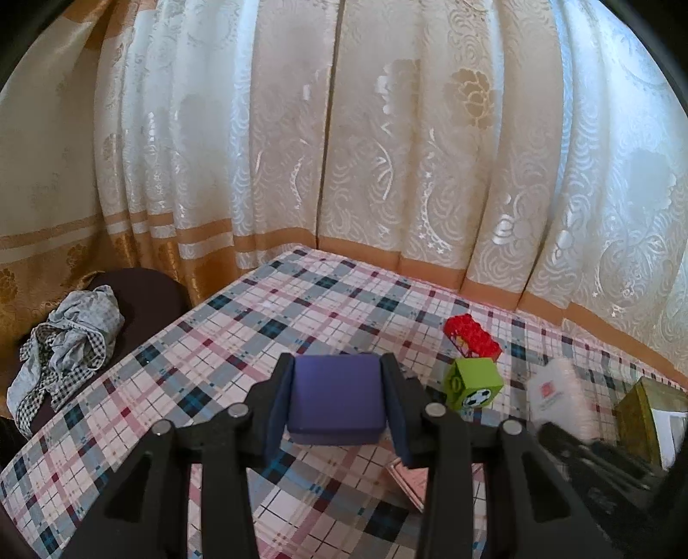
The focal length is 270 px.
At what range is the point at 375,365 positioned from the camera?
0.108 m

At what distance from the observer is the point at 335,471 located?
14.4 centimetres

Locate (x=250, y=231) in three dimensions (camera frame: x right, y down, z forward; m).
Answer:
(-0.147, -0.106, 0.420)

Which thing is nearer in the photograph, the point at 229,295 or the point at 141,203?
the point at 229,295

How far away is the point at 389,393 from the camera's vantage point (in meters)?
0.094

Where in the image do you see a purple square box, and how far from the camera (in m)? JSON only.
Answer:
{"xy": [335, 395], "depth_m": 0.098}

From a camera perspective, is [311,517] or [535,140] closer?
[311,517]

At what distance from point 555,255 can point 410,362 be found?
23.0 cm

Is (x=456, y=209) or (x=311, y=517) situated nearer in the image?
(x=311, y=517)

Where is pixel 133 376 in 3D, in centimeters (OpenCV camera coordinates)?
(-19.0, 7.6, 18.2)

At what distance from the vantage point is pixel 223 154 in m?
0.383

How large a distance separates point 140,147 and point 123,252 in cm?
37.5

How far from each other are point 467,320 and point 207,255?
1.602ft

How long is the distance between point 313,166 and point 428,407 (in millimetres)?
349

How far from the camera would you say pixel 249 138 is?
1.049ft

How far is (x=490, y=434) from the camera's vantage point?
6.6 centimetres

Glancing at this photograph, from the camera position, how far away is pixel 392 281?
35.1cm

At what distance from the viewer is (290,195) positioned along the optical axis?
0.377 meters
